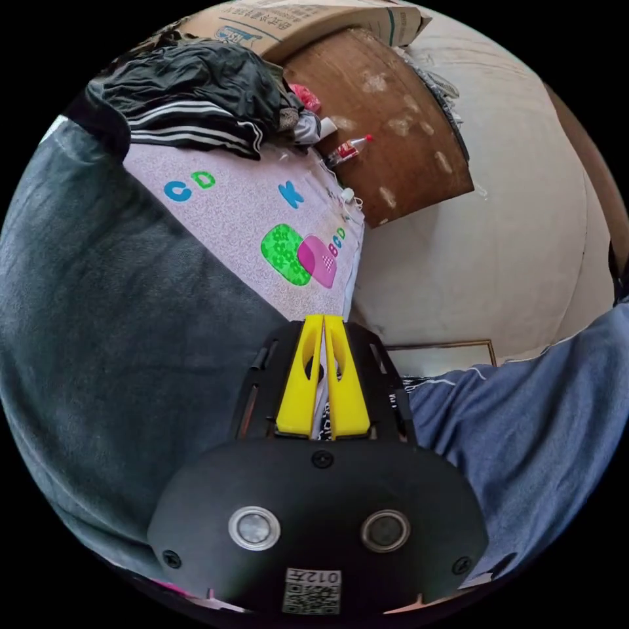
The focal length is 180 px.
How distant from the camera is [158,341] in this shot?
14.1 cm

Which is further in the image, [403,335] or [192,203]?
[403,335]

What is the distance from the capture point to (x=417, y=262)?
165.8 centimetres

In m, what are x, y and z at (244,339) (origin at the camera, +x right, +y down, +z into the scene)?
(-0.091, 0.024, 0.218)

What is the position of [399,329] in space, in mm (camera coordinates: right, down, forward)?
(1208, 155, 2542)

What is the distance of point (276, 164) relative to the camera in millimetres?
373

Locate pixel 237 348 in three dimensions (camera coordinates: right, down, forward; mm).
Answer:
(-96, 35, 208)

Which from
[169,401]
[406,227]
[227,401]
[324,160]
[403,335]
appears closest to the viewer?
[169,401]

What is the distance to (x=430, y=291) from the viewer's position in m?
1.83

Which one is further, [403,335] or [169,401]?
[403,335]

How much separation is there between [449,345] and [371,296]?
4.631 ft

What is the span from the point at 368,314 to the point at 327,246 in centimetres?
224.1

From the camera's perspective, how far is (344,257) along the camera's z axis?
0.54 metres

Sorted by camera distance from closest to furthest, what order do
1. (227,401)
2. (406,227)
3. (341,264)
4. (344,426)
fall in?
1. (344,426)
2. (227,401)
3. (341,264)
4. (406,227)

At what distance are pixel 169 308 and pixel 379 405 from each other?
0.20m

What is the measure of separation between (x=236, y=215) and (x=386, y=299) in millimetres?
2211

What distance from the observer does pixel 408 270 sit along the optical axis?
178.0cm

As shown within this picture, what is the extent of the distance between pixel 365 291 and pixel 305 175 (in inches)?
75.07

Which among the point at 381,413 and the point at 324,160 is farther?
the point at 324,160

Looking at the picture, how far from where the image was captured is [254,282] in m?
0.27

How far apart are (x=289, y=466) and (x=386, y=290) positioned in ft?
7.46

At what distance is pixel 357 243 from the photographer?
655mm

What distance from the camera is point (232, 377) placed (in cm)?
19.3
